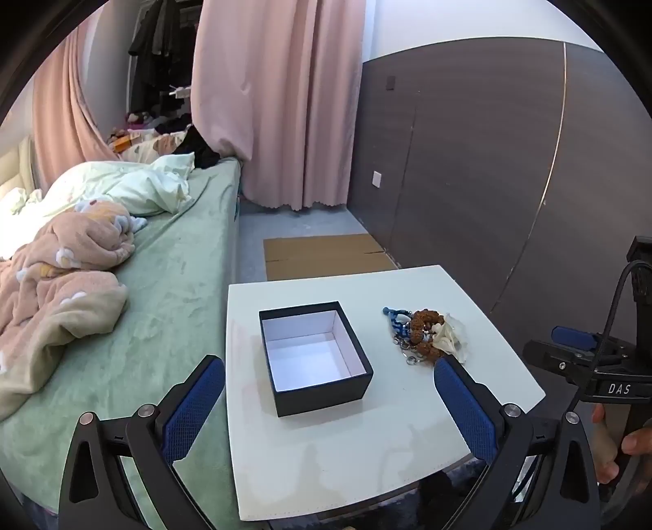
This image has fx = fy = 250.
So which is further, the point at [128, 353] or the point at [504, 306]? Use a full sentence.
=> Ranking the point at [128, 353] and the point at [504, 306] by depth, the farther comes out as the point at [504, 306].
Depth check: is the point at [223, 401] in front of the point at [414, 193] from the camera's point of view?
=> Yes
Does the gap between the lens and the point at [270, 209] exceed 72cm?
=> Yes
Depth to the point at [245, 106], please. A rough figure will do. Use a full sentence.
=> The distance from the camera to the point at [245, 106] is 118cm.
